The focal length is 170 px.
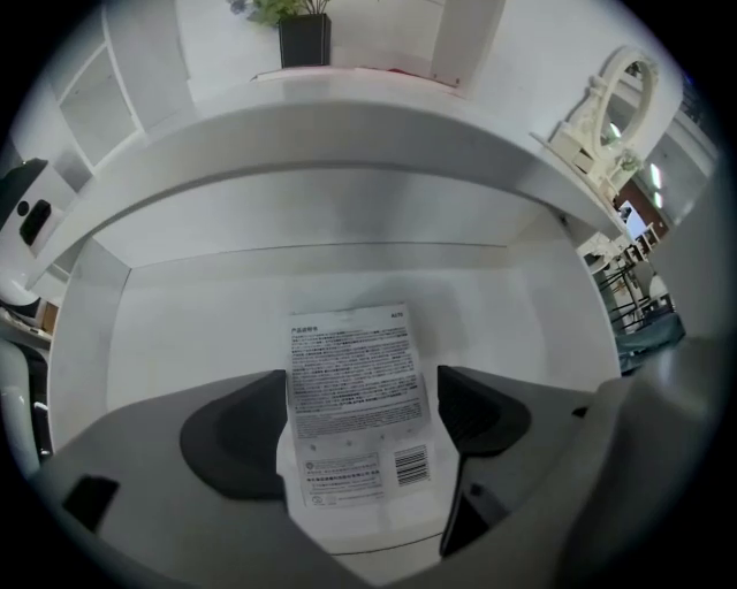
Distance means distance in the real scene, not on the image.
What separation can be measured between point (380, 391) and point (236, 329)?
116 millimetres

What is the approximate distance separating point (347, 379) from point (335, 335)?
30 millimetres

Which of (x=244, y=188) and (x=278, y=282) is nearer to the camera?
(x=244, y=188)

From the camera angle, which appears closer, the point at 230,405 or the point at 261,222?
the point at 230,405

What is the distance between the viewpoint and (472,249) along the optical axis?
176 mm

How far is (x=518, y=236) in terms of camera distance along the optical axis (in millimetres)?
171

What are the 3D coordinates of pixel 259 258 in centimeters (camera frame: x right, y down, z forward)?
(-9.7, -2.9, 14.1)

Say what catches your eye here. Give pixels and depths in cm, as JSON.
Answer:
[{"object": "white printed packet", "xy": [355, 392], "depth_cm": 9.9}]

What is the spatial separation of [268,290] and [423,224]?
0.144 m

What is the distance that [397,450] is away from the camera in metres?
0.084

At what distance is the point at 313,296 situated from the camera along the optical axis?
0.133 metres

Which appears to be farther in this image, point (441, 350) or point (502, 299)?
point (502, 299)

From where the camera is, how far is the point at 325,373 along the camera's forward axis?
0.339ft

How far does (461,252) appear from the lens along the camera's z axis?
6.71 inches

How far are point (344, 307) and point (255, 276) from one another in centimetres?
8.3

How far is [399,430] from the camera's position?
8.9cm

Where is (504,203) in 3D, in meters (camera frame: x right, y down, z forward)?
(0.124, -0.079, 0.122)

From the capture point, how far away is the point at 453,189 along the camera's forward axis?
11.2 centimetres
